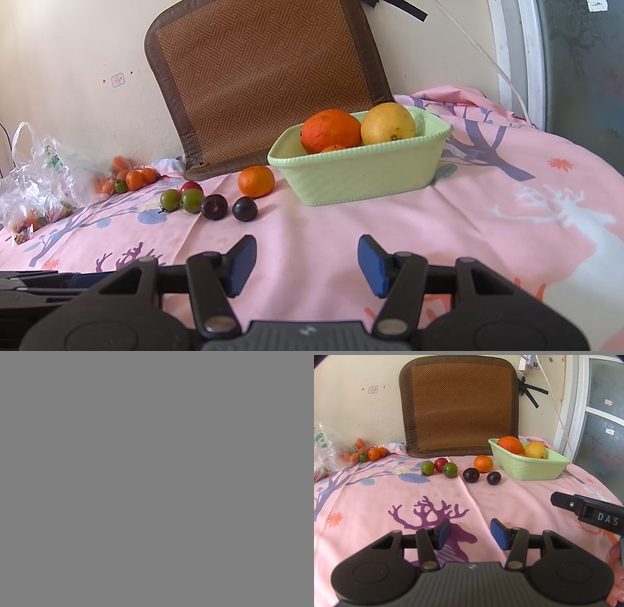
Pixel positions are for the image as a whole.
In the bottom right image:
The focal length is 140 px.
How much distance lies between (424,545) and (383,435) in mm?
443

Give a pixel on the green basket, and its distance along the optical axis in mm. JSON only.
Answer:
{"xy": [529, 469], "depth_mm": 261}

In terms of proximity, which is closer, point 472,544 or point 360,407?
point 472,544

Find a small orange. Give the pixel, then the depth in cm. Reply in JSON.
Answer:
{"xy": [483, 463], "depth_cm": 28.6}

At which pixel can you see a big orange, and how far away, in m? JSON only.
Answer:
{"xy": [510, 444], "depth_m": 0.331}

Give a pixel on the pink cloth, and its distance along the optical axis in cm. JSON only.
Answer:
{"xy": [372, 502], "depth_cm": 18.2}

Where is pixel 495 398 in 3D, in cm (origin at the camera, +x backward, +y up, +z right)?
(-40.3, 29.0, 7.7)

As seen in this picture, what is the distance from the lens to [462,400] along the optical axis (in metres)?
0.384

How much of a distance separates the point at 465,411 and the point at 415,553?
41.1 centimetres

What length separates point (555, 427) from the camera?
0.551 meters

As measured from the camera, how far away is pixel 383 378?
27.4 cm

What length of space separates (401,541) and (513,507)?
165mm

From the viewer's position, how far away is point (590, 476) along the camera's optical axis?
0.361 meters

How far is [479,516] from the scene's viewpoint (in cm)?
18.2

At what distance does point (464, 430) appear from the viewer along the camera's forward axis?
43.7 centimetres

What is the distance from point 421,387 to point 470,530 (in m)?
0.406

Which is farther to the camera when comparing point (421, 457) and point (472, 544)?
point (421, 457)

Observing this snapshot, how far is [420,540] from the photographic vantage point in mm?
80

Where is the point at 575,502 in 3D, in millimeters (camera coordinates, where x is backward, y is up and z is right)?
(-128, -17, 113)

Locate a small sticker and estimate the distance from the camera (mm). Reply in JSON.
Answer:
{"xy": [373, 389], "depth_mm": 280}

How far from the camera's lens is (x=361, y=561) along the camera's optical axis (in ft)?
0.161

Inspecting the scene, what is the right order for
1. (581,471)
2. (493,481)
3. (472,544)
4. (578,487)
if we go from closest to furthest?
(472,544), (493,481), (578,487), (581,471)
